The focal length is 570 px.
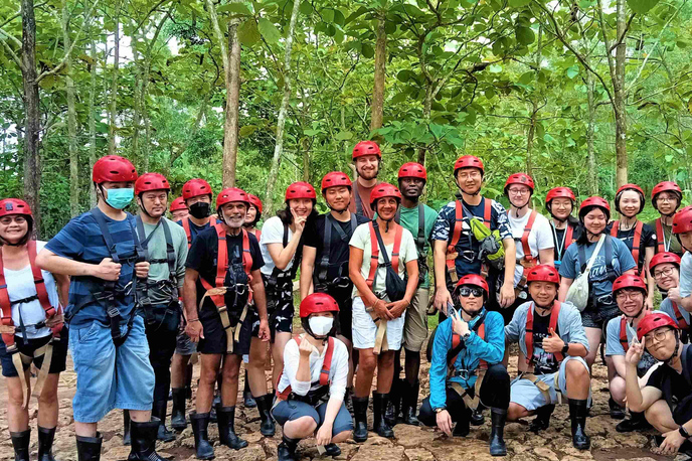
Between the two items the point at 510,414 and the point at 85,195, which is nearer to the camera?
the point at 510,414

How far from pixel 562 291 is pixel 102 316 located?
4.13 metres

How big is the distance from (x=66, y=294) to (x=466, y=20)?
529 cm

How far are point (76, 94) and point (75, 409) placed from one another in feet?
34.9

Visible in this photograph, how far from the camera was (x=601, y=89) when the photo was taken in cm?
985

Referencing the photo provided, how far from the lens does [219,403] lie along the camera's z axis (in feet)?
16.9

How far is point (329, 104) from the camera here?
12953 mm

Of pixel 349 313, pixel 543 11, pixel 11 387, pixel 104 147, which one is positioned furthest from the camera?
pixel 104 147

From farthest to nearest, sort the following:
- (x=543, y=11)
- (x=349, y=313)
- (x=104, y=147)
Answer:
1. (x=104, y=147)
2. (x=543, y=11)
3. (x=349, y=313)

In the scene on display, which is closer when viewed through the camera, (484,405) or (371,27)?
(484,405)

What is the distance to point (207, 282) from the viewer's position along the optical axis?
495cm

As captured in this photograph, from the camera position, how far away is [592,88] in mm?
9458

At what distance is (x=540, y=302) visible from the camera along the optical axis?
16.2 feet

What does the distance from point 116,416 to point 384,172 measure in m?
6.89

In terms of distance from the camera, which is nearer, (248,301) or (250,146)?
(248,301)

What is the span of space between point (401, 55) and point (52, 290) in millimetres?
6151

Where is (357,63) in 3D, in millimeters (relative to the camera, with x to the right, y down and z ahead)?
(252, -3597, 12291)

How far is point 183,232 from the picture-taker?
506 centimetres

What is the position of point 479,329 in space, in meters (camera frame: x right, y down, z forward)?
(1.17, 0.87, 4.92)

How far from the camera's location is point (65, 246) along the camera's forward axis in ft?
13.4

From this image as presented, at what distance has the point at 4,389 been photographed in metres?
7.74

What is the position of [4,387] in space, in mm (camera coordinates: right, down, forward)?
(-4759, 2181, 7926)

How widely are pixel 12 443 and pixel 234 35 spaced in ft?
14.9
